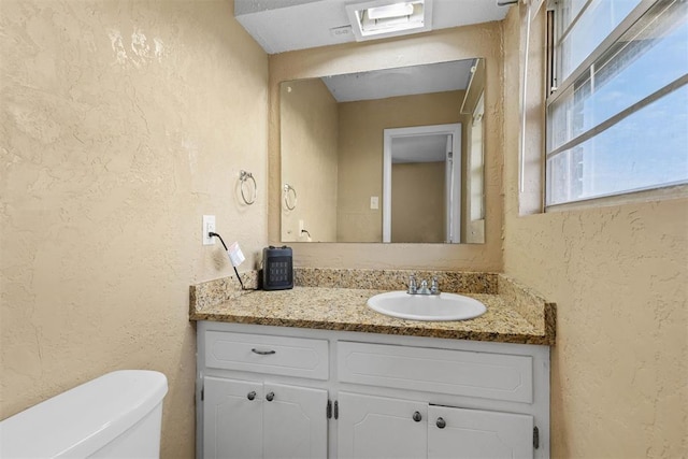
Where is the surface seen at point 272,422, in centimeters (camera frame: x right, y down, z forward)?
(-26, 70, 110)

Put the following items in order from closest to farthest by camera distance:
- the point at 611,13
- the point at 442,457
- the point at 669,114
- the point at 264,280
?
the point at 669,114
the point at 611,13
the point at 442,457
the point at 264,280

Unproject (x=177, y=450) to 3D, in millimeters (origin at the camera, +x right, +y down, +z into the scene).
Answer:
(-600, 801, 1098)

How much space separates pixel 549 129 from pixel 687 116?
0.65m

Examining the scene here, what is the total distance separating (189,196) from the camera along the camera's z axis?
1.15 meters

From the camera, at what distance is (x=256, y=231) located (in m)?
1.63

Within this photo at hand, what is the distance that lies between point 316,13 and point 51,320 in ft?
4.97

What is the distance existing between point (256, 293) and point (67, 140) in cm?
94

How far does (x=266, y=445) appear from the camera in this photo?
1.11 metres

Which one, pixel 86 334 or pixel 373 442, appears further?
pixel 373 442

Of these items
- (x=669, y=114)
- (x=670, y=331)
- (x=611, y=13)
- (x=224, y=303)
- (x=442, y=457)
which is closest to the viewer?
(x=670, y=331)

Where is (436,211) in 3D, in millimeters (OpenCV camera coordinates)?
(475, -93, 1551)

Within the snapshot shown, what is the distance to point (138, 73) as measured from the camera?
946 mm

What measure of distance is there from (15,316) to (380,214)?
4.45 ft

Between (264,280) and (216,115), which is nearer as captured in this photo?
(216,115)

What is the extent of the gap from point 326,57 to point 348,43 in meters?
0.14

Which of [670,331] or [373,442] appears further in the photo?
[373,442]

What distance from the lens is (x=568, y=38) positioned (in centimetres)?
102

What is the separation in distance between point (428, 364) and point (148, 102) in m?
1.24

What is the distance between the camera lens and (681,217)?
45cm

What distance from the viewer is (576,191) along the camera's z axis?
0.95m

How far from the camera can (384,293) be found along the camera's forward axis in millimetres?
1404

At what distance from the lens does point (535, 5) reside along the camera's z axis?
1074 millimetres
